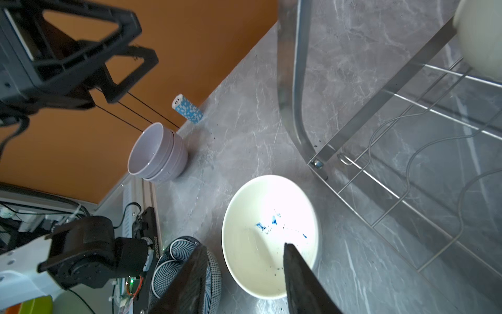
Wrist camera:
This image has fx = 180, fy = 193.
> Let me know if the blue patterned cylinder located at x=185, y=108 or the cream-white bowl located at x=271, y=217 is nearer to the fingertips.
The cream-white bowl
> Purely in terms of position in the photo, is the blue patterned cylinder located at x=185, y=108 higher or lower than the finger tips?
Higher
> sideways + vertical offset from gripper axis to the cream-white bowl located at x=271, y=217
Right: 1.4 inches, down: 4.0 inches
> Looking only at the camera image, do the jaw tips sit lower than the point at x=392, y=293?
No
